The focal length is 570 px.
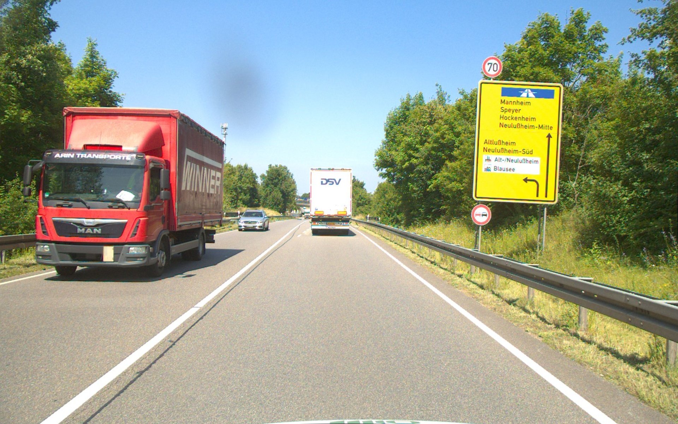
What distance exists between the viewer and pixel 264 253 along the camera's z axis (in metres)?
19.9

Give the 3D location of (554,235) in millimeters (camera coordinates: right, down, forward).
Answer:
(7114, 857, 19331)

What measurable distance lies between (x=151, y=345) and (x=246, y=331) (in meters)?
1.24

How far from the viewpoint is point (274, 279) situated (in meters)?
12.6

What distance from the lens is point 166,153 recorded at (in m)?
13.4

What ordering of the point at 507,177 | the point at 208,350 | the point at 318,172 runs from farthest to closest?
the point at 318,172, the point at 507,177, the point at 208,350

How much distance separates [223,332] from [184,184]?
7491mm

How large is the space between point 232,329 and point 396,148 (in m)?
44.2

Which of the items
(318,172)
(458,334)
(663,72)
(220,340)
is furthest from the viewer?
(318,172)

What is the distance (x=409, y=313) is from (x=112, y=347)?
431 cm

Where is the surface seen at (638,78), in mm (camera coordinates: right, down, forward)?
(7117, -2984, 13782)

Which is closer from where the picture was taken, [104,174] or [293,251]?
[104,174]

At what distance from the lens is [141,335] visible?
684cm

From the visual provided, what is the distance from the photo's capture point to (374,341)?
22.2 feet

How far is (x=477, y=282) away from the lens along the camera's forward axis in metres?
12.4

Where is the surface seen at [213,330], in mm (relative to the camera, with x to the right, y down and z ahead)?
(-1653, 1472, 7213)

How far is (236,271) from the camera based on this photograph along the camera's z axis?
45.8 feet

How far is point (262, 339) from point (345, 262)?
10247mm

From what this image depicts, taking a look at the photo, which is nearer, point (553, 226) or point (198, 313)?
point (198, 313)

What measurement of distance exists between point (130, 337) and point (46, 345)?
883mm

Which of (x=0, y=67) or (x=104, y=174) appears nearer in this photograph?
(x=104, y=174)

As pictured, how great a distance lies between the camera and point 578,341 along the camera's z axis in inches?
263

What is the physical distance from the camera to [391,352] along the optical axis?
6.16 meters
